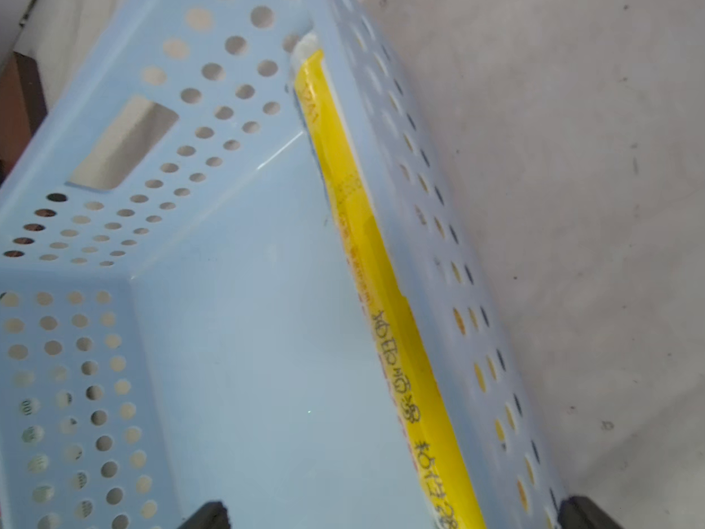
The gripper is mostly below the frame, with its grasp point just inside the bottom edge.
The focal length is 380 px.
How far do the arm's fingertips sit from the basket at 181,378? I need it in centimeters. No need to be exact. Number only.
21
